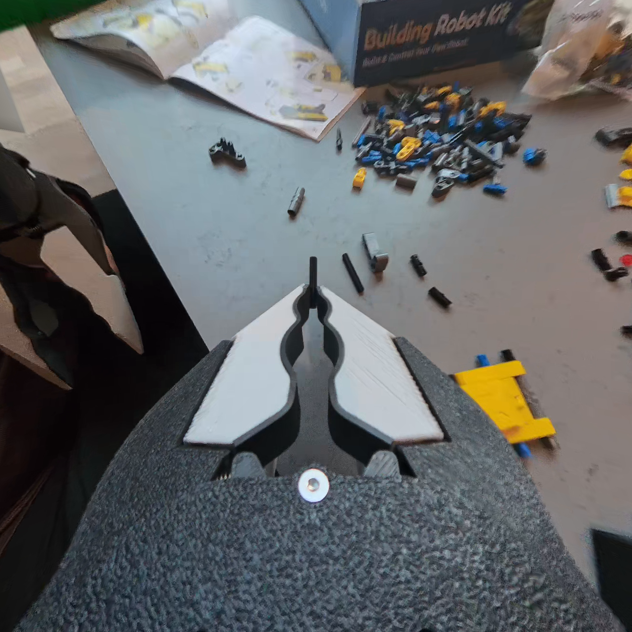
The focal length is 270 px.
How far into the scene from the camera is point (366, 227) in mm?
200

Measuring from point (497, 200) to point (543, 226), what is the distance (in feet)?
0.12

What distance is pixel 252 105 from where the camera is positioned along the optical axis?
25.2cm

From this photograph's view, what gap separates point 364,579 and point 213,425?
0.146 feet

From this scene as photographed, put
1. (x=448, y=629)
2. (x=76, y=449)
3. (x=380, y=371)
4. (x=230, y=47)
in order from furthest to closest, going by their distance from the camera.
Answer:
(x=230, y=47) > (x=76, y=449) > (x=380, y=371) > (x=448, y=629)

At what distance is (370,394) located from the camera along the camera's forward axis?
0.248 ft

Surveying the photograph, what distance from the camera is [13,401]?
20.6cm

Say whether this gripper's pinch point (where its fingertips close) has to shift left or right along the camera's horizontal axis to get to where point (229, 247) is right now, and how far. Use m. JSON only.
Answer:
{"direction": "left", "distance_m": 0.063}

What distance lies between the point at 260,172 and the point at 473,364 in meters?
0.22

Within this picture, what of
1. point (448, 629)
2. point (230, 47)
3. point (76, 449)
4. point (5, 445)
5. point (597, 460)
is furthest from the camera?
point (230, 47)

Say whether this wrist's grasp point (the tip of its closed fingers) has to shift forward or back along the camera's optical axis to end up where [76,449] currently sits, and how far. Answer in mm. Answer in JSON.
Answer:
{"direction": "forward", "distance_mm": 66}

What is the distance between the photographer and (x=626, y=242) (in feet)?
0.63

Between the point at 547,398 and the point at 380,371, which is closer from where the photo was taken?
the point at 380,371

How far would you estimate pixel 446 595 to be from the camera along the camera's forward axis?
39mm

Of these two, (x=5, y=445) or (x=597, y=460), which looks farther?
(x=5, y=445)

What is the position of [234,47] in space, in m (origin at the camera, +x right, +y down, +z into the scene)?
(-0.085, -0.280, 0.276)

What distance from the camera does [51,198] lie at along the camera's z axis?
177 millimetres

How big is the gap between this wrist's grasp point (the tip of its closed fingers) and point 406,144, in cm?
16.3

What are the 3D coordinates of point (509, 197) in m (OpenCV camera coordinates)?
(0.153, -0.093, 0.209)

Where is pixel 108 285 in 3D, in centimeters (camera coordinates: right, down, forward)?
(-15.2, -2.2, 19.4)

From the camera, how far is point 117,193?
355 mm

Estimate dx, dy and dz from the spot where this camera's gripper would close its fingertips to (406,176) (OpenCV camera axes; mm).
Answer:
(71, -95, 55)

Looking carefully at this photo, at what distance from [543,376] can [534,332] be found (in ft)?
0.09

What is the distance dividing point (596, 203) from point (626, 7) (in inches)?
6.49

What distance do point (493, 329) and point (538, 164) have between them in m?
0.16

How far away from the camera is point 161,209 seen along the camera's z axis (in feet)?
0.69
